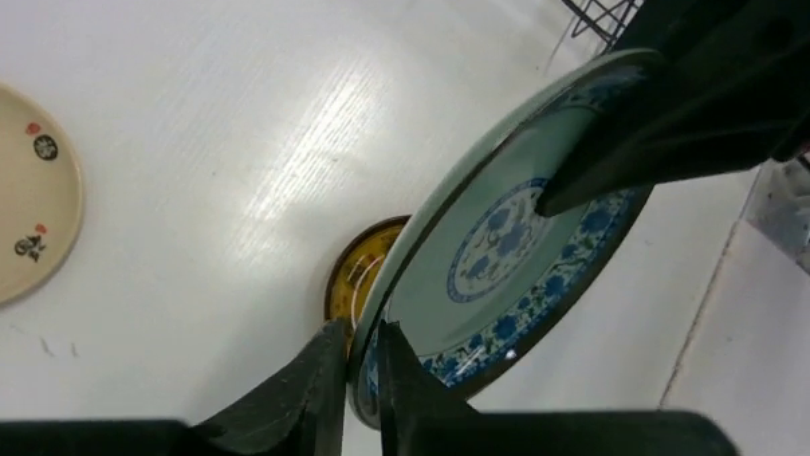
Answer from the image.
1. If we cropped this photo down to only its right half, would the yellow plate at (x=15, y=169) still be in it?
no
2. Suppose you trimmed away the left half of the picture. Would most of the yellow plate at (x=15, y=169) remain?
no
